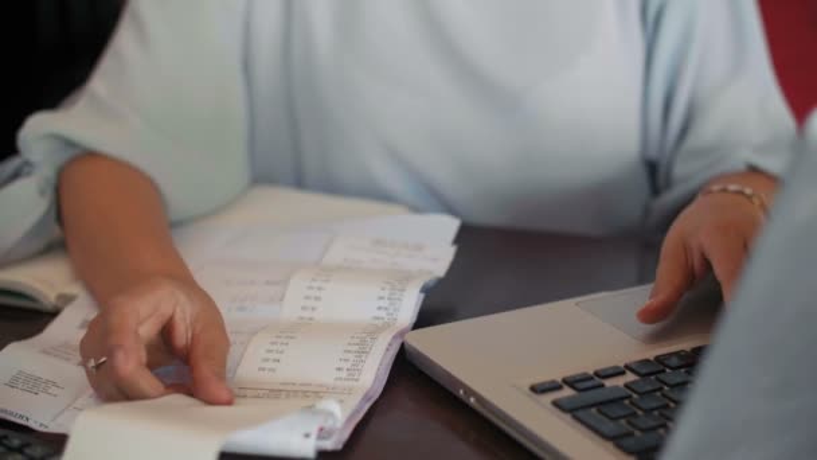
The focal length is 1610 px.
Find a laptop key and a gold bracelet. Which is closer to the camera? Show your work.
Laptop key: at (591, 398), depth ≈ 90.8 cm
Gold bracelet: at (739, 191), depth ≈ 117.5 cm
Depths: 90.8 < 117.5
Closer to the camera: laptop key
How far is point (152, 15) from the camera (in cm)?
128.5
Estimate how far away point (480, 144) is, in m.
1.36
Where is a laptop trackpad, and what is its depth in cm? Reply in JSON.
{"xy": [667, 330], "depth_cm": 101.9}
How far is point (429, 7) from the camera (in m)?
1.35
